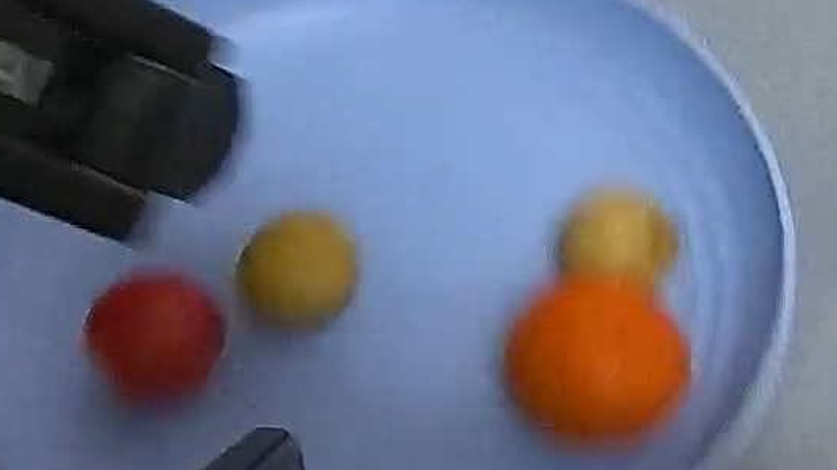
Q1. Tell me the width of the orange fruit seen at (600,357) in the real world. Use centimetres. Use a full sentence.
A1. For the orange fruit seen at (600,357), the width is 3.8 centimetres.

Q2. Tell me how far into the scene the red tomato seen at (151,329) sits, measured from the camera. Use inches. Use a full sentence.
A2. The range from the camera to the red tomato seen at (151,329) is 9.2 inches.

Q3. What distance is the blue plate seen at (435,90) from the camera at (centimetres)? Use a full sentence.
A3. Relative to the camera, the blue plate seen at (435,90) sits at a depth of 29.9 centimetres.

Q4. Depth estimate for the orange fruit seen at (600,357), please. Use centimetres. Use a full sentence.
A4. The z-distance from the camera to the orange fruit seen at (600,357) is 23.2 centimetres.

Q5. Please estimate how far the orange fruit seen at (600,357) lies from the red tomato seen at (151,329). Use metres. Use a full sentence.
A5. From the orange fruit seen at (600,357) to the red tomato seen at (151,329) it is 0.095 metres.

